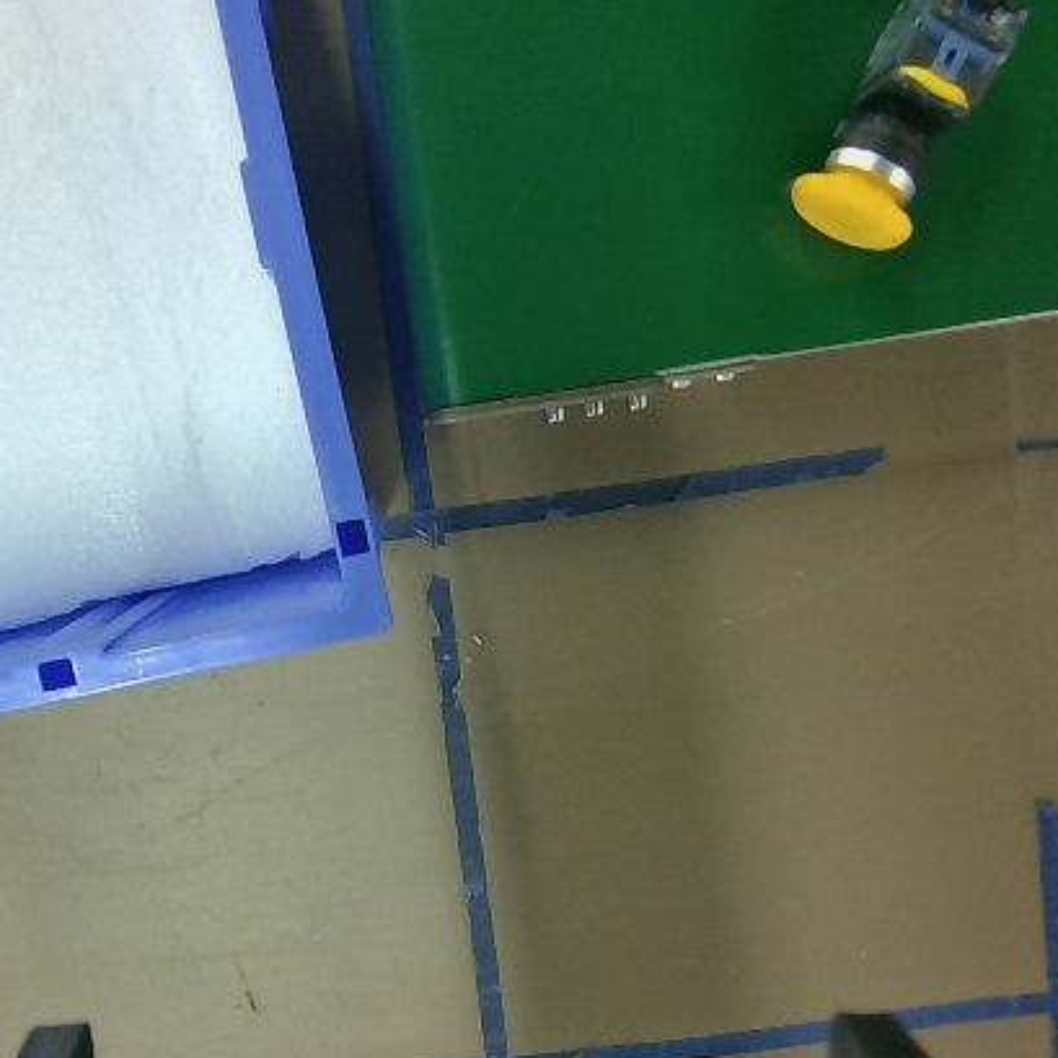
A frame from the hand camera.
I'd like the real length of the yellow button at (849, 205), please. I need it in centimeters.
I make the yellow button at (849, 205) about 3.9cm.
